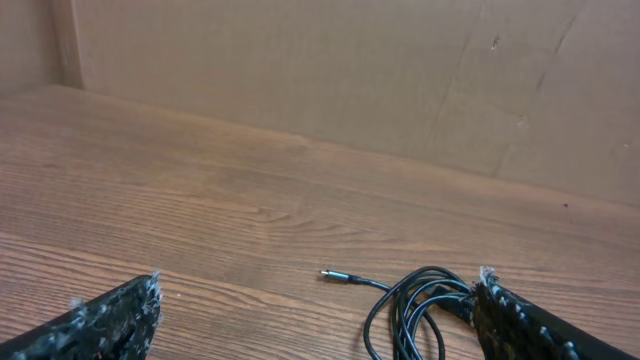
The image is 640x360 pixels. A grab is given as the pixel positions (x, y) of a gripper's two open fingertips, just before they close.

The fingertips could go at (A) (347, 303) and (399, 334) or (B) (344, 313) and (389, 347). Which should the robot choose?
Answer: B

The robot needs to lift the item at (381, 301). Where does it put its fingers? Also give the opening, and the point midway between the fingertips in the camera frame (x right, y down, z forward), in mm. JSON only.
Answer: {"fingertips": [[354, 316], [382, 332]], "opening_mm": 27, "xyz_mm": [41, 124, 280]}

